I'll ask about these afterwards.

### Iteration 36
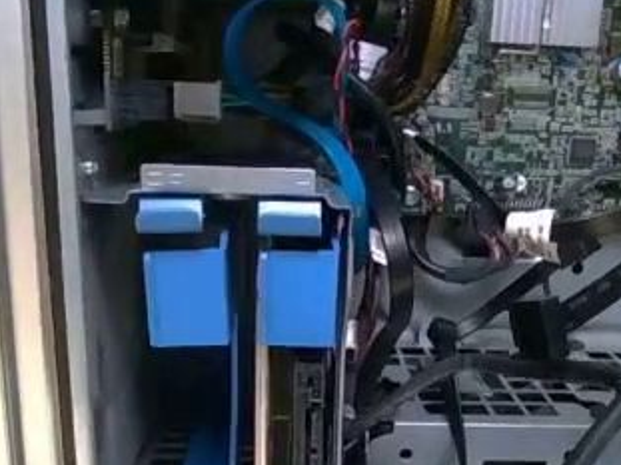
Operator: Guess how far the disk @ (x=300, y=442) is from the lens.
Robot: 22.3cm

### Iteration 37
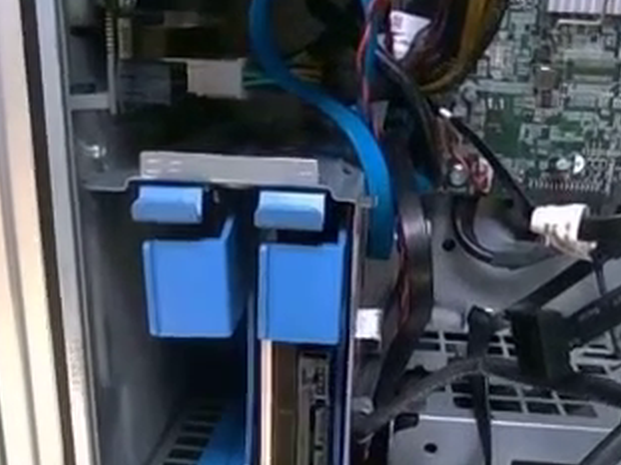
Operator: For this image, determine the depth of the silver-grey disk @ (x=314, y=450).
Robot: 21.8cm
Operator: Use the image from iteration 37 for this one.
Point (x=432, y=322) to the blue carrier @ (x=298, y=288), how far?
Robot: 16.3cm

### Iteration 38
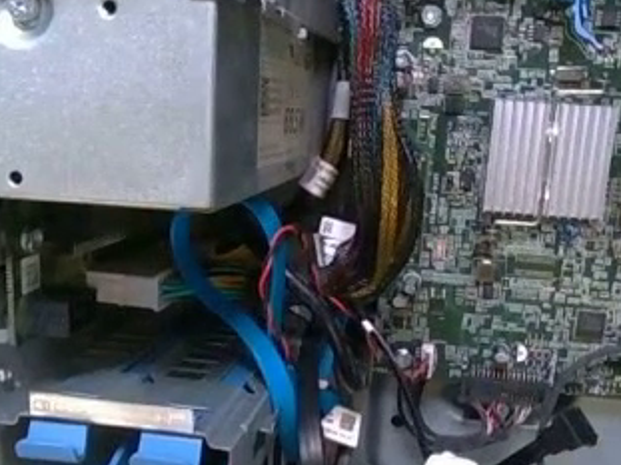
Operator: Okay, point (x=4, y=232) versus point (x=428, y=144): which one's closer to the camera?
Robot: point (x=4, y=232)
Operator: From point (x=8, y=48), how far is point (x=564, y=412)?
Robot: 22.1cm

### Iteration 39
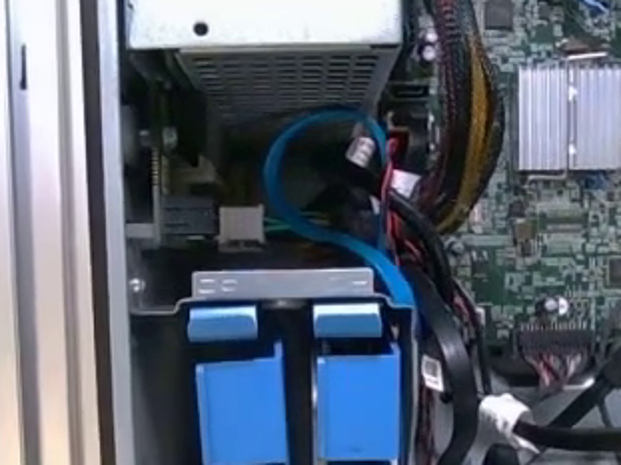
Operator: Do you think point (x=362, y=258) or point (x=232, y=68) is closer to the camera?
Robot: point (x=232, y=68)
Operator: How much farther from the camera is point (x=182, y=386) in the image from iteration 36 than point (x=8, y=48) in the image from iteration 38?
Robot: 15.5cm
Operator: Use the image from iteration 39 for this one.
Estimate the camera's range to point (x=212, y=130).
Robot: 24.2cm
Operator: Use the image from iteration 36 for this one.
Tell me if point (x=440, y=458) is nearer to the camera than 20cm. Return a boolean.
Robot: false
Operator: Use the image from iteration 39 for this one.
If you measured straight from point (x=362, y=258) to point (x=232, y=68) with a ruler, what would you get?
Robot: 7.2cm
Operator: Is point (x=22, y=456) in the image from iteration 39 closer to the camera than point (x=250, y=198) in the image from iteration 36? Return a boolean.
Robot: false
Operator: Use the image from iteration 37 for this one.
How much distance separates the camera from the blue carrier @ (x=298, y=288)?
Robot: 20.0cm
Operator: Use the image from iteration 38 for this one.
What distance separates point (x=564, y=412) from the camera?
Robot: 28.7cm
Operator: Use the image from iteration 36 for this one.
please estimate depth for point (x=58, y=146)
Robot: 18.8cm
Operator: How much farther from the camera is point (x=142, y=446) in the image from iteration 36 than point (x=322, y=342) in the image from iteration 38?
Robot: 3.8cm
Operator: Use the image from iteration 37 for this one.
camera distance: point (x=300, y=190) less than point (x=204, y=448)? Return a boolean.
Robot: true
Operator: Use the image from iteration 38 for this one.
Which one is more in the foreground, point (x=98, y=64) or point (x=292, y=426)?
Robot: point (x=98, y=64)
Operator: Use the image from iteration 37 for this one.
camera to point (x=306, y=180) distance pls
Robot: 19.3cm
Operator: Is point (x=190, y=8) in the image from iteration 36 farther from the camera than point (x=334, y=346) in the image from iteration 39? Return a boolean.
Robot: true
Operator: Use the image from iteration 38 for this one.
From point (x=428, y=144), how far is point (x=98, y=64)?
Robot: 15.9cm
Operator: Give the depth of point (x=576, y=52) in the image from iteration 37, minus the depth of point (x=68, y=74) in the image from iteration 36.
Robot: 12.3cm
